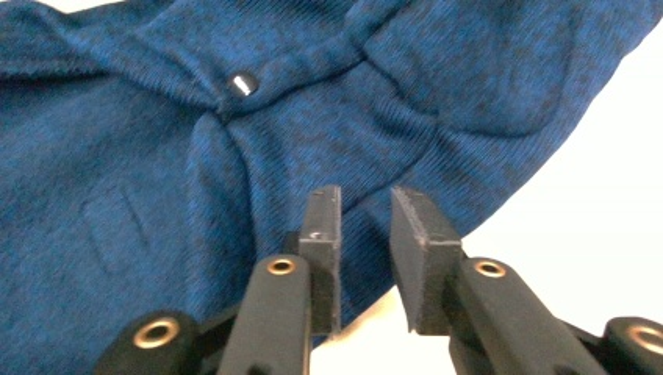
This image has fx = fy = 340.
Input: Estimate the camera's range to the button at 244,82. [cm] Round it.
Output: About 15 cm.
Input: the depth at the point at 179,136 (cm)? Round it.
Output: The camera is 15 cm from the point at 179,136.
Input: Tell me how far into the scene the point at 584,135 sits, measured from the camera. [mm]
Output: About 141 mm from the camera.
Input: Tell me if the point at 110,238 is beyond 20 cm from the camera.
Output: no
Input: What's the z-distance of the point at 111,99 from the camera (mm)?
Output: Close to 161 mm.
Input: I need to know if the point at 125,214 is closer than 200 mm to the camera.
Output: yes
